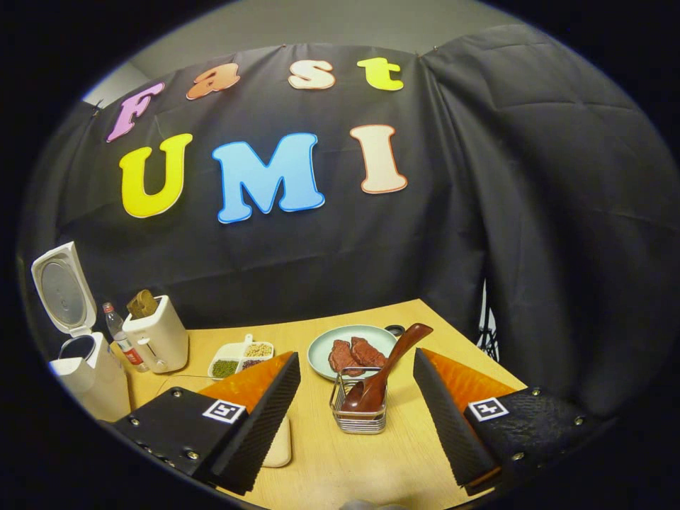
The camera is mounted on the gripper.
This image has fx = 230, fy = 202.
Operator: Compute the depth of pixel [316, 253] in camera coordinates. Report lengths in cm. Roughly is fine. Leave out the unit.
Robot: 73
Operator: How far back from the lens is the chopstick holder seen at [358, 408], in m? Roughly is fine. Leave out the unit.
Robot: 0.25
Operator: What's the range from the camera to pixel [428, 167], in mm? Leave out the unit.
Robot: 757
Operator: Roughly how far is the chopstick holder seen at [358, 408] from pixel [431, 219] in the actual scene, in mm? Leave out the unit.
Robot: 704
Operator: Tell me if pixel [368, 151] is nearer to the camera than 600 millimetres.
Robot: no
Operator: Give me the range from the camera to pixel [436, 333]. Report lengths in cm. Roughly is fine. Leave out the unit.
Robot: 49
